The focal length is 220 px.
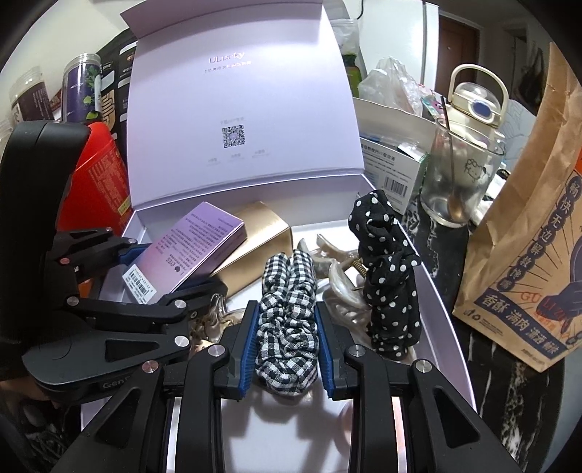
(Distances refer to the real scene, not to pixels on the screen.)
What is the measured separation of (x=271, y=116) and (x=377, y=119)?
0.402 ft

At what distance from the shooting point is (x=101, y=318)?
0.08m

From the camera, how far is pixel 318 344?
0.09 metres

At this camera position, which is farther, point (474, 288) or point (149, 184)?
point (149, 184)

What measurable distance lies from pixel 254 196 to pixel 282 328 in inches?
4.90

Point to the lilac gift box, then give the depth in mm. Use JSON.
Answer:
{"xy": [438, 322], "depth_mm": 102}

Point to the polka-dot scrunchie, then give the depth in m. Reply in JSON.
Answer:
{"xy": [389, 273], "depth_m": 0.090}

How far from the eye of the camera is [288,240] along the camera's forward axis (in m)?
0.18

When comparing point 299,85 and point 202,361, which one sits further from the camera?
point 299,85

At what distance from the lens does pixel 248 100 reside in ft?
0.53

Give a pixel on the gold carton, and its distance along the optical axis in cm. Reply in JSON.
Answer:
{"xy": [262, 233], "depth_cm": 16.7}

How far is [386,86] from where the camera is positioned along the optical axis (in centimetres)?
21.5

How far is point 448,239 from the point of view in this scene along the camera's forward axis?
0.20 m

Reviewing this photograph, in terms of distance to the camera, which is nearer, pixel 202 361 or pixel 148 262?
pixel 202 361

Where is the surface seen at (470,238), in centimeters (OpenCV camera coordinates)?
(19.3, -1.1, 17.7)

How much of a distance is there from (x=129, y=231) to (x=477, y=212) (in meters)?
0.40

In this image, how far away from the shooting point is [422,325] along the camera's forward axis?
4.52 inches

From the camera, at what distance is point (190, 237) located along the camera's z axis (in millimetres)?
146

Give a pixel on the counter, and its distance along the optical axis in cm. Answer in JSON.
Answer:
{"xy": [447, 247], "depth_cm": 19.6}

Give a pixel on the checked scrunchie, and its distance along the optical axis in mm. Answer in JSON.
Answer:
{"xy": [287, 309], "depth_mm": 106}

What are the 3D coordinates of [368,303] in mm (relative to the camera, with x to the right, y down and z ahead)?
(42, 28, 107)

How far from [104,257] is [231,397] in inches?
5.07
